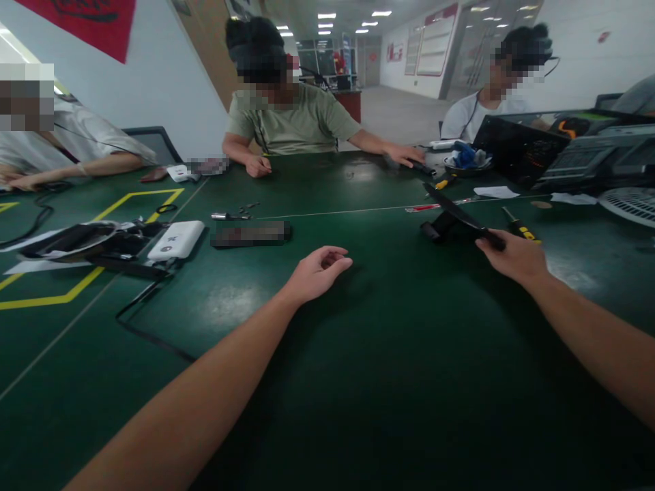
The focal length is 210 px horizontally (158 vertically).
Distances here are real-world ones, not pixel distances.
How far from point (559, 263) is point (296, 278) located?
507mm

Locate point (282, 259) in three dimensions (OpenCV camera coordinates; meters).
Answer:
(-0.094, 0.041, 0.472)

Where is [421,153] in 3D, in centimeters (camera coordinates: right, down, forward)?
(35.9, -46.8, 76.7)

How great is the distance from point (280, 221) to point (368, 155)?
0.672 metres

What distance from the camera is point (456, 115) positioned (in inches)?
43.79

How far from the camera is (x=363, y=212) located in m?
0.581

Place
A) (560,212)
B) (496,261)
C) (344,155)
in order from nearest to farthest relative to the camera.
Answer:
(496,261) < (560,212) < (344,155)

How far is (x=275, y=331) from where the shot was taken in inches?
11.73

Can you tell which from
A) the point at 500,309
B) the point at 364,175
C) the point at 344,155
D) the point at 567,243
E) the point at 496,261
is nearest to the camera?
the point at 500,309

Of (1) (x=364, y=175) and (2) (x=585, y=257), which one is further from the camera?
(1) (x=364, y=175)

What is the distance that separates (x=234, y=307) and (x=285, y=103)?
1.042 metres

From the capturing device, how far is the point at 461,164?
0.662m

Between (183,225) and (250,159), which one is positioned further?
(250,159)

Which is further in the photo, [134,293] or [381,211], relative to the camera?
[381,211]

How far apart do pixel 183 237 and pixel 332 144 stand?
965mm

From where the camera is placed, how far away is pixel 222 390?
25.0 centimetres

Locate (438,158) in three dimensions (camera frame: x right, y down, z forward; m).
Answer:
(0.485, -0.505, 0.871)

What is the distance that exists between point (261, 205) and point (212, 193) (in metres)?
0.230

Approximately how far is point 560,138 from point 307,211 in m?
0.724

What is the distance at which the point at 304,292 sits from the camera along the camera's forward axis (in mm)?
324

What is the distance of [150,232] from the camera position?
2.056ft

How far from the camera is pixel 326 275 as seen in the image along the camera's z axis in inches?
13.18

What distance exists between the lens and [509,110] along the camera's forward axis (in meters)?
1.056
